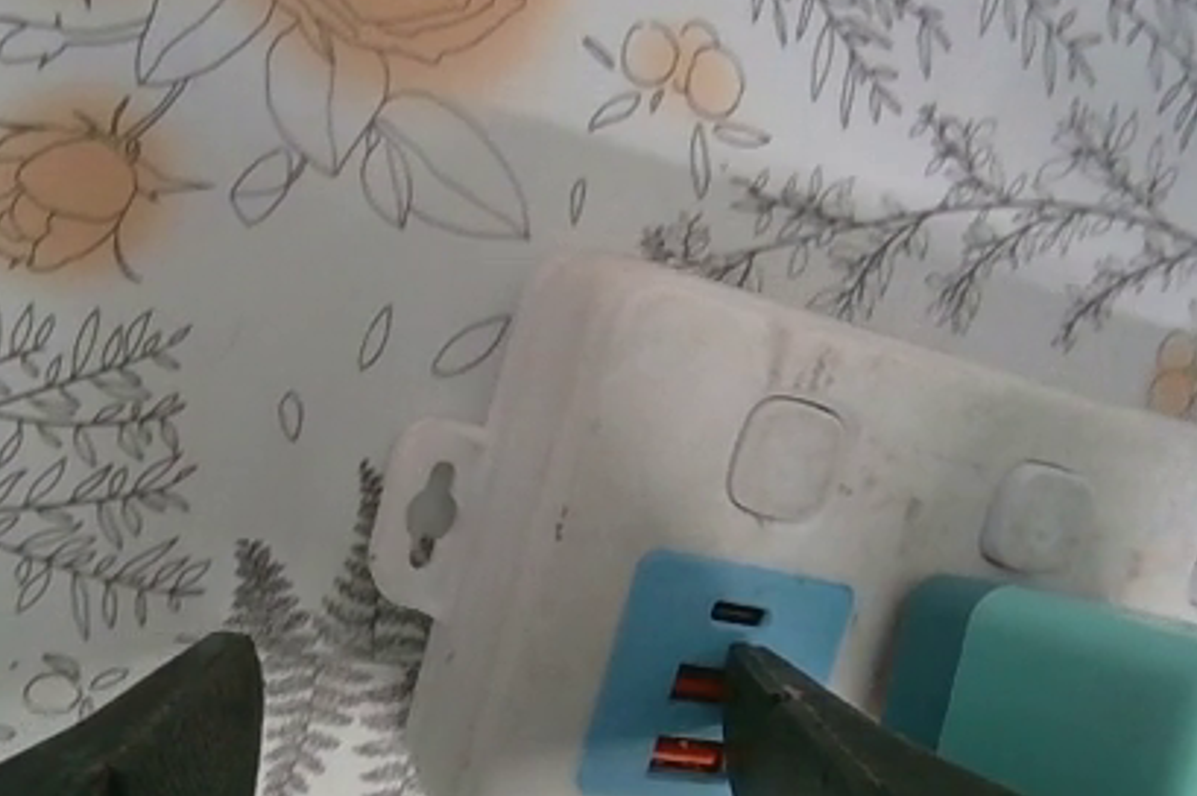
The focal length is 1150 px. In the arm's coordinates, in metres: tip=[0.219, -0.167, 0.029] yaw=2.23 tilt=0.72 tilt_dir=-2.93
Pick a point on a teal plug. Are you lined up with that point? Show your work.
Teal plug: at (1148, 736)
Going straight down, the gripper lands at: (487, 661)
Gap right in the picture ≈ 0.053 m
Gap up in the picture ≈ 0.003 m
Picture right, in the arm's axes = (cos(yaw), sin(yaw)) = (cos(2.23), sin(2.23)) = (-0.612, 0.790)
Picture up, in the arm's axes = (-sin(yaw), cos(yaw)) = (-0.790, -0.612)
Move = gap right * picture right + gap up * picture up = 0.053 * (-0.612, 0.790) + 0.003 * (-0.790, -0.612) = (-0.035, 0.040) m
Target = tip + move = (0.219, -0.167) + (-0.035, 0.040) = (0.184, -0.127) m
Distance to move = sqrt((-0.035)^2 + 0.040^2) = 0.053 m
Lined up (within 0.02 m)? 0.053 >= 0.02, so no
